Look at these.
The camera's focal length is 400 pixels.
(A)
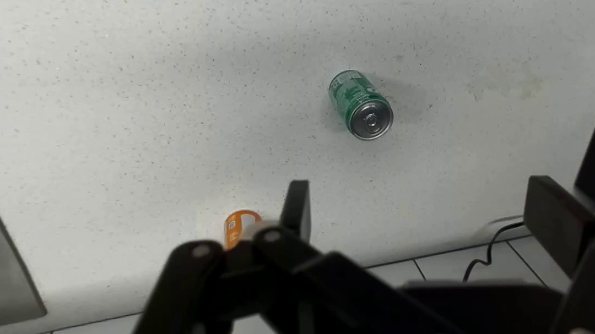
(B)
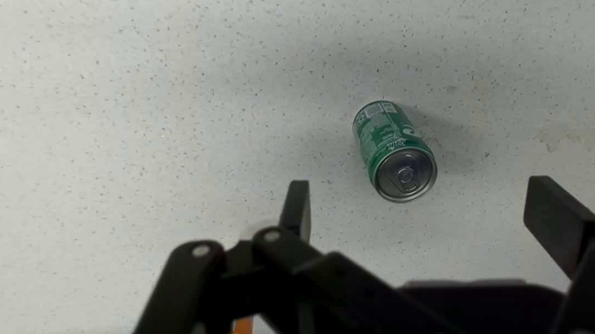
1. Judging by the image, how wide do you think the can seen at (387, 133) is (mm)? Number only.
51
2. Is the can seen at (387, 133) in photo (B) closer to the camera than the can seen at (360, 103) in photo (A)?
yes
